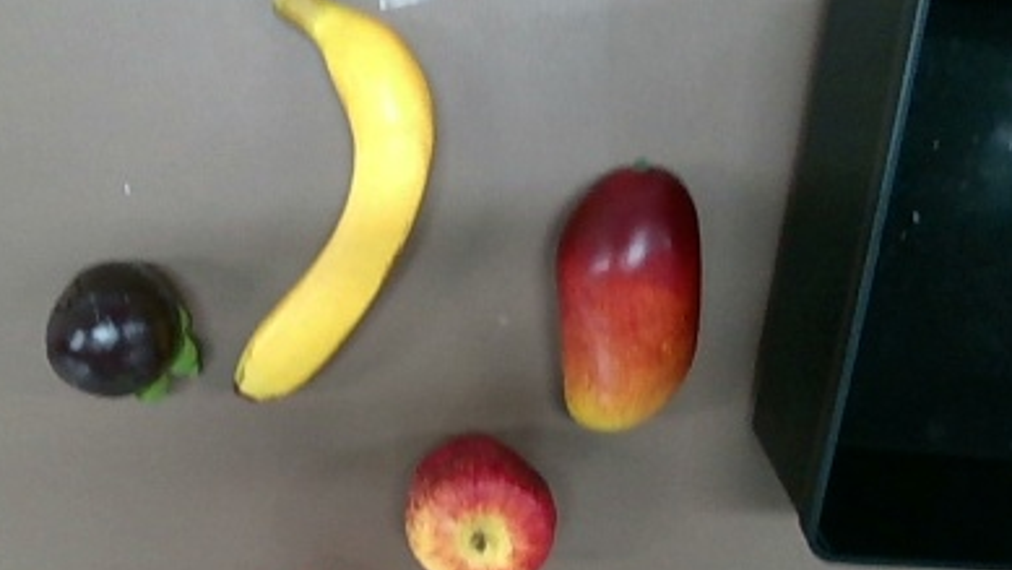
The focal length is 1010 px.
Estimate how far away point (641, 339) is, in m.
0.433
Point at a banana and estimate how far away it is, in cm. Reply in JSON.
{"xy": [375, 76], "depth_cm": 42.9}
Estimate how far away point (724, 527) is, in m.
0.510
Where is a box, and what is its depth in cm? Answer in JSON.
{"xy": [984, 363], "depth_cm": 48.0}
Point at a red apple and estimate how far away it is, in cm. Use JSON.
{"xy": [479, 519], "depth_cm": 45.2}
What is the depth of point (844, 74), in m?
0.407
